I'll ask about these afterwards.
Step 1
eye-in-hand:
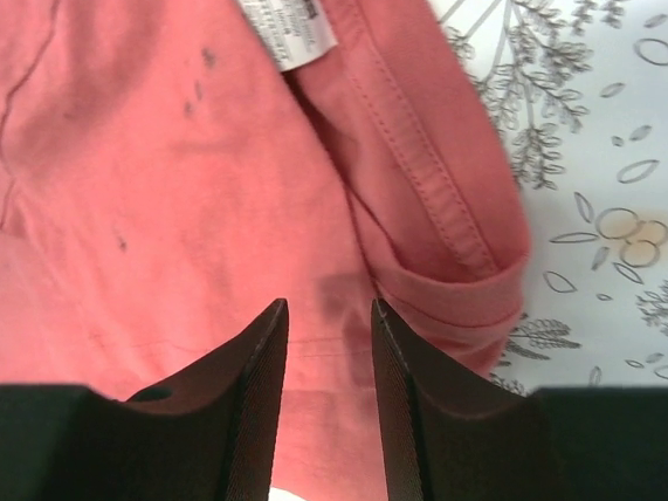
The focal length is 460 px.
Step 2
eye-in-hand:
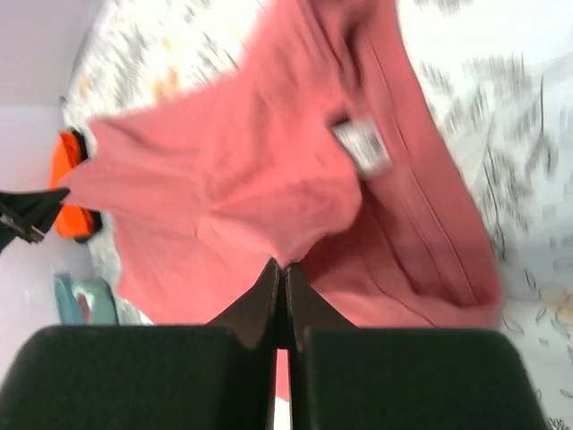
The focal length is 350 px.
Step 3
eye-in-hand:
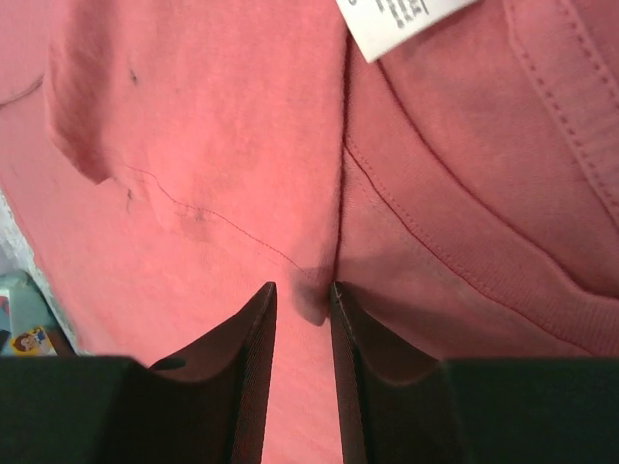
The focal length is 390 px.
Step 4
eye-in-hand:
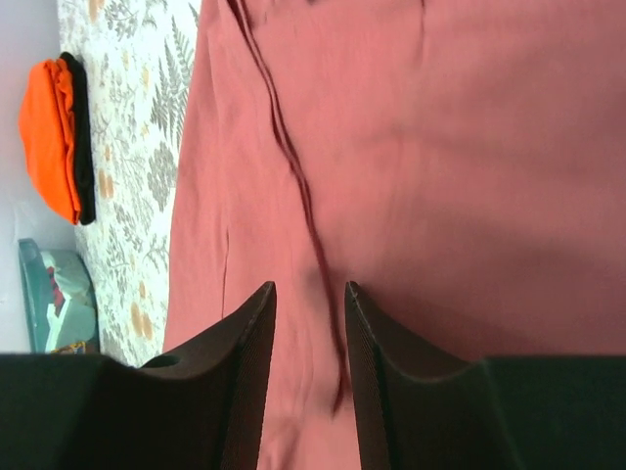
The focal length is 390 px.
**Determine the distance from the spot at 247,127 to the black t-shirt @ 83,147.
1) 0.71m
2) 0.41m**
2) 0.41m

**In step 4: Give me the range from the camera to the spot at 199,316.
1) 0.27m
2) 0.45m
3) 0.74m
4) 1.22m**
1) 0.27m

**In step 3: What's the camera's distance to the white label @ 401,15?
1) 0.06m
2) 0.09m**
2) 0.09m

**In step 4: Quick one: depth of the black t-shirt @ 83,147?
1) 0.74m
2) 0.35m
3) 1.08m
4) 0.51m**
4) 0.51m

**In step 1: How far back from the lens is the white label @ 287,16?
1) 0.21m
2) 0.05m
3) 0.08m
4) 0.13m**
4) 0.13m

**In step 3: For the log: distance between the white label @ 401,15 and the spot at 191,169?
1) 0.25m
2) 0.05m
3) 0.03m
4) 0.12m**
4) 0.12m

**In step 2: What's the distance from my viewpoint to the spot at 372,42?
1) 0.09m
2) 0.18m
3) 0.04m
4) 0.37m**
2) 0.18m

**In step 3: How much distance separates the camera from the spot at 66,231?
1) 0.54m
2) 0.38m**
2) 0.38m

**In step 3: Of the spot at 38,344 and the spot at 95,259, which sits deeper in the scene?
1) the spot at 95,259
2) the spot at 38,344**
2) the spot at 38,344

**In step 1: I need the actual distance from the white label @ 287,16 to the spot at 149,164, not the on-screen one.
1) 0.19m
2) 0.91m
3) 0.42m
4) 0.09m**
4) 0.09m

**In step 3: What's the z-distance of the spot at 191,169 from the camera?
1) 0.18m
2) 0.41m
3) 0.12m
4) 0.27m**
1) 0.18m

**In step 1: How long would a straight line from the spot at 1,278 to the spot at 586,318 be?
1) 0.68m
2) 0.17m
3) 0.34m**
3) 0.34m

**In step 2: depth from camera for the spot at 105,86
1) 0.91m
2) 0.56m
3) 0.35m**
2) 0.56m

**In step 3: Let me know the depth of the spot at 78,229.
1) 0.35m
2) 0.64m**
1) 0.35m

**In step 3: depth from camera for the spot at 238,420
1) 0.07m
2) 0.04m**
1) 0.07m

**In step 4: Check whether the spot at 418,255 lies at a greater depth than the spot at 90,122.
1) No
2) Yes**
1) No

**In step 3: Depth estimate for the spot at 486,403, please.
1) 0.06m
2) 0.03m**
2) 0.03m

